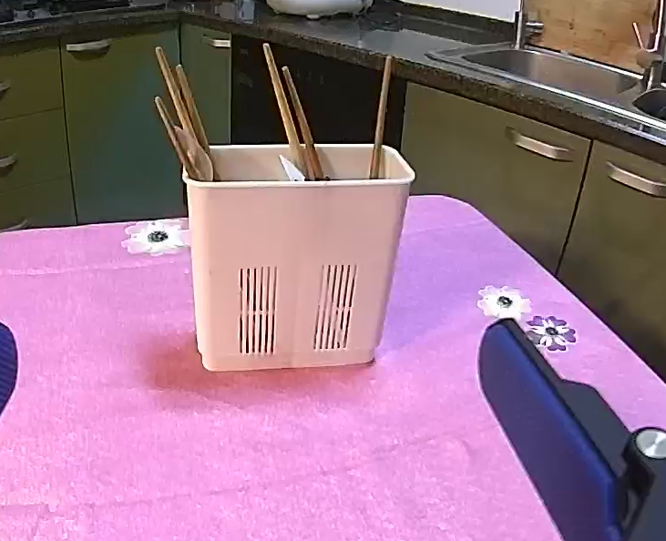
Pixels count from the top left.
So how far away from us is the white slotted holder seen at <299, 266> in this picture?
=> 0.37 m
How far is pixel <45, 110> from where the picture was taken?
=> 1.39 m
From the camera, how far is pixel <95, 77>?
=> 1.45 m
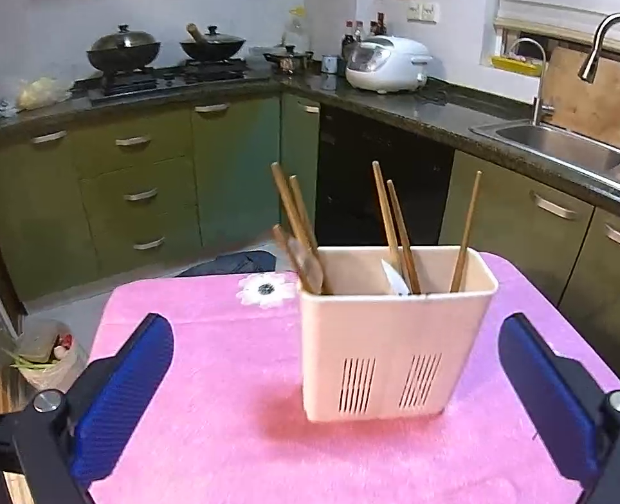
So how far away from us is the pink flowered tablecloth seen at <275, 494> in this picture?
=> 0.28 m
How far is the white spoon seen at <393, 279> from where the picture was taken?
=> 0.29 m
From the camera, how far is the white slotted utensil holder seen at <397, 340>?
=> 0.28 m
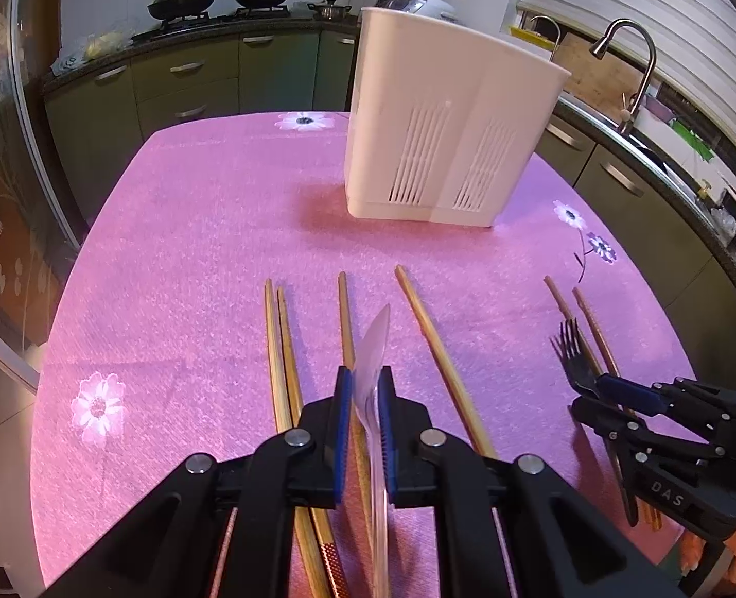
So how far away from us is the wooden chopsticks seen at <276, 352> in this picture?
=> 0.16 m
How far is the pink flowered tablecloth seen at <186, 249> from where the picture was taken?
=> 0.20 m
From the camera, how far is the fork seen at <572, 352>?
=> 0.20 m
